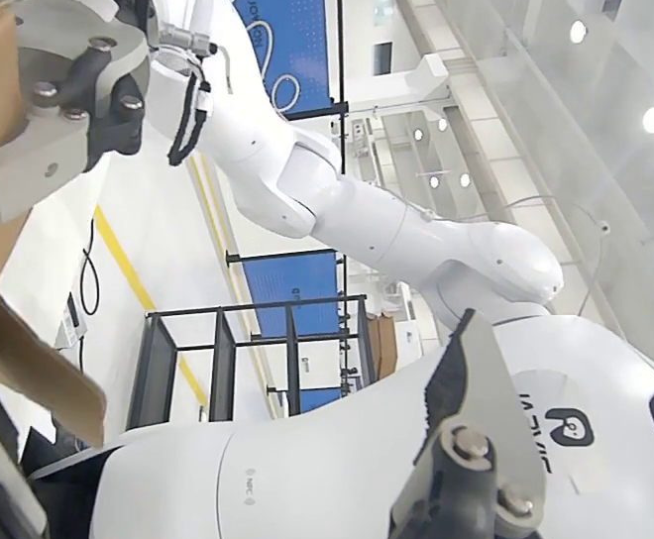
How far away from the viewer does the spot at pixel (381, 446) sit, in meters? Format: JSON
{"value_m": 0.473}
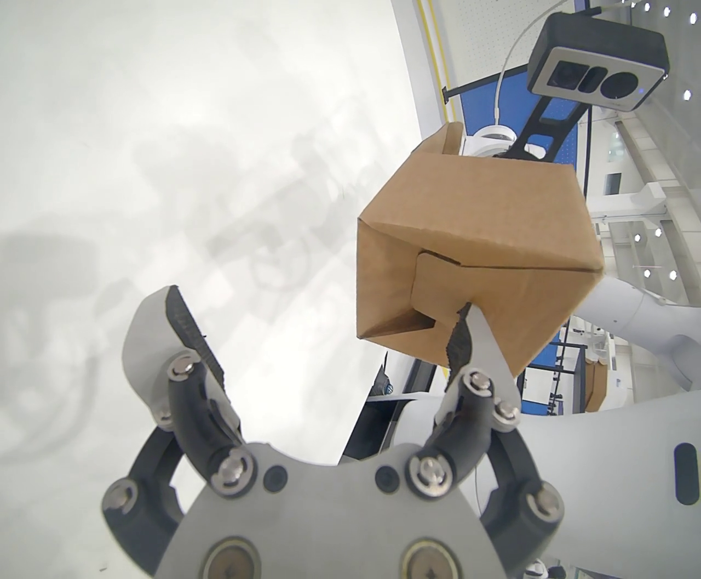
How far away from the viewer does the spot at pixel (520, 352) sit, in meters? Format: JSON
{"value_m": 0.114}
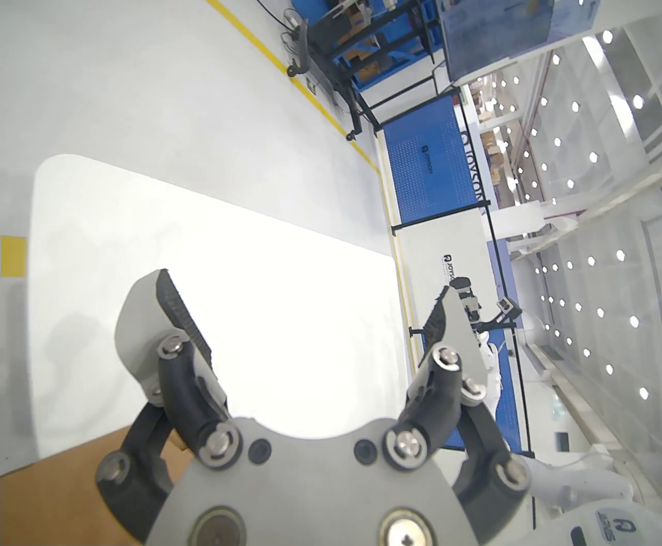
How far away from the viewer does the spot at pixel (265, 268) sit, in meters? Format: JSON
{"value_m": 0.366}
